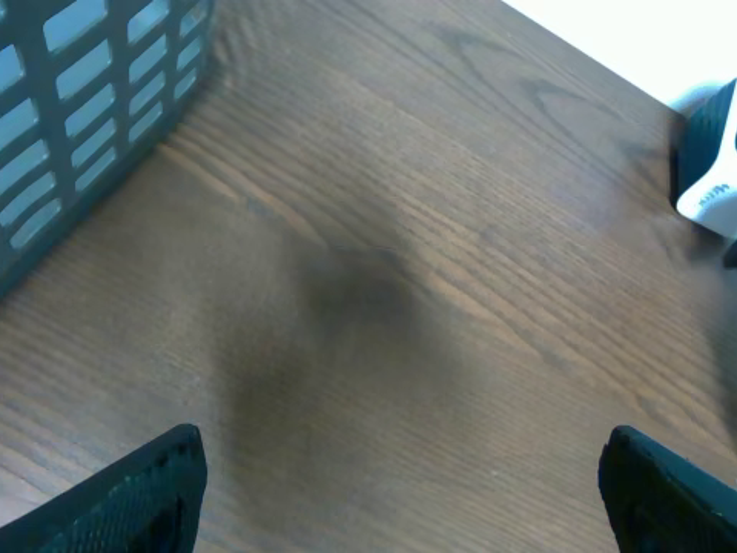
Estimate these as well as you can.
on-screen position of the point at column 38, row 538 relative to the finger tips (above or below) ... below
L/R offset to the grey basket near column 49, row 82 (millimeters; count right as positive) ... -113
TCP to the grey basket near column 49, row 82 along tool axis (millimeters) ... 101
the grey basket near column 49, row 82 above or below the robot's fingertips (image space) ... above
